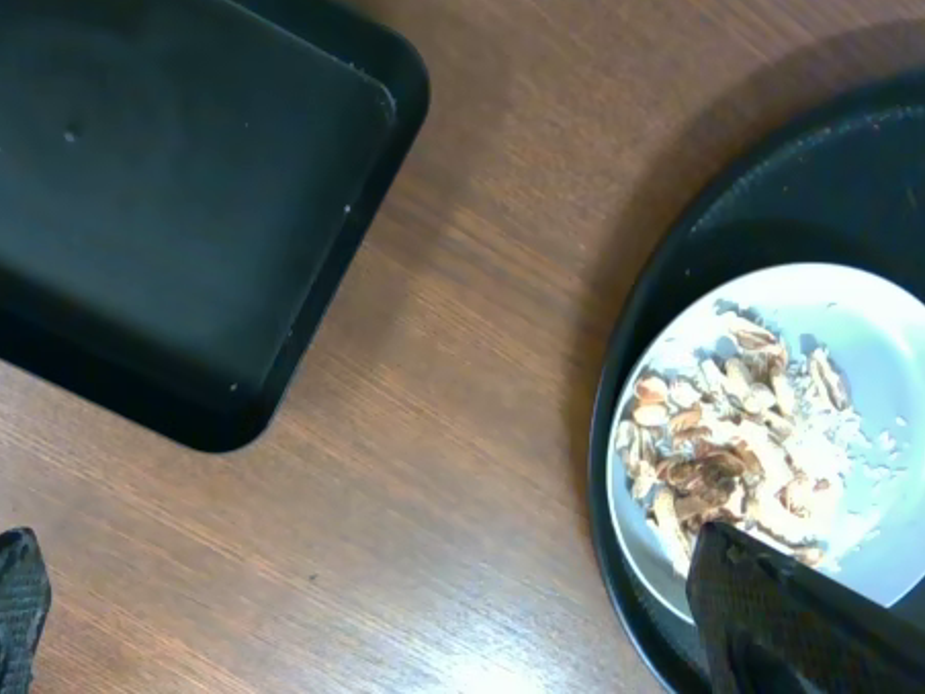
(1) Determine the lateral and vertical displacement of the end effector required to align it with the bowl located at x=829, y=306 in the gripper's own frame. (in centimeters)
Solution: right 22.3 cm / down 6.0 cm
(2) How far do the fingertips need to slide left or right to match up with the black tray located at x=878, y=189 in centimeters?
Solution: right 25.0 cm
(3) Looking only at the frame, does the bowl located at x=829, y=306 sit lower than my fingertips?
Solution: no
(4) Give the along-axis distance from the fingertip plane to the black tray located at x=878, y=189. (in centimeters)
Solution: roughly 25.2 cm
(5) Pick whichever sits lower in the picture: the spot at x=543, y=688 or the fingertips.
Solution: the spot at x=543, y=688
